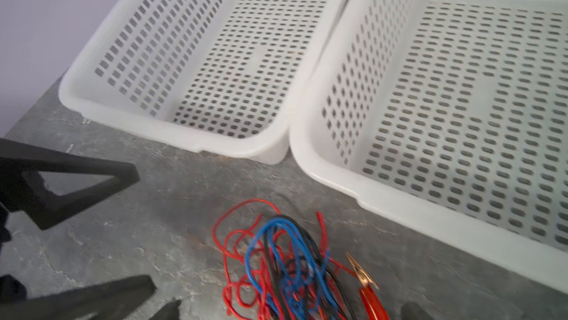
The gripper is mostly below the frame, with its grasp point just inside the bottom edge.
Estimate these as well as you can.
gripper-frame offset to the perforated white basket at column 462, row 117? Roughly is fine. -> Right: 18 centimeters, up: 3 centimeters and forward: 18 centimeters
